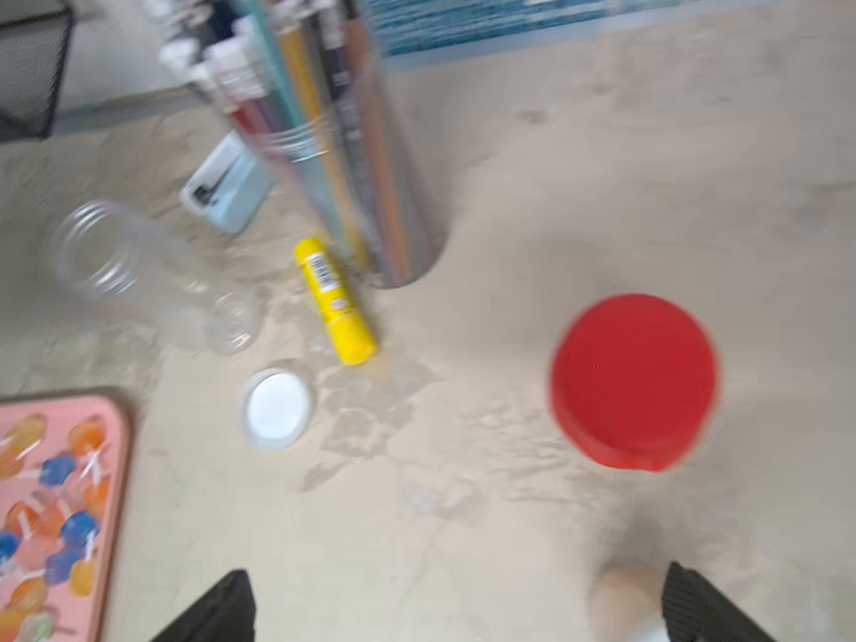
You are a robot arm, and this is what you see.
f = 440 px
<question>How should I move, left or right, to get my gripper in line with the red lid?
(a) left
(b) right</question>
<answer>(b) right</answer>
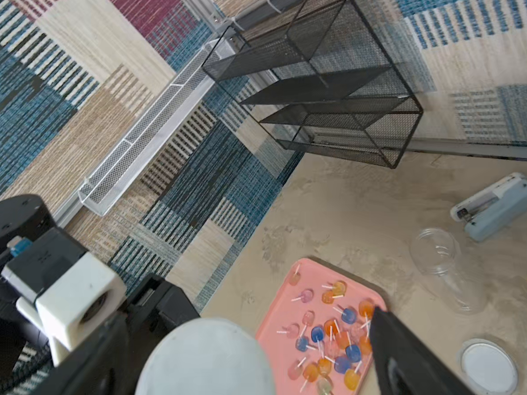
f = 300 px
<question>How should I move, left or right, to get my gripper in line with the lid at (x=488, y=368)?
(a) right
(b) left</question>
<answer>(a) right</answer>
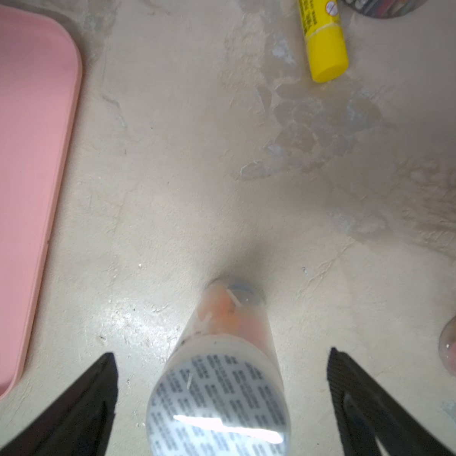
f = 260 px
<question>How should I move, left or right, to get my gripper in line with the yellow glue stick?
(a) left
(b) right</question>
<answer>(b) right</answer>
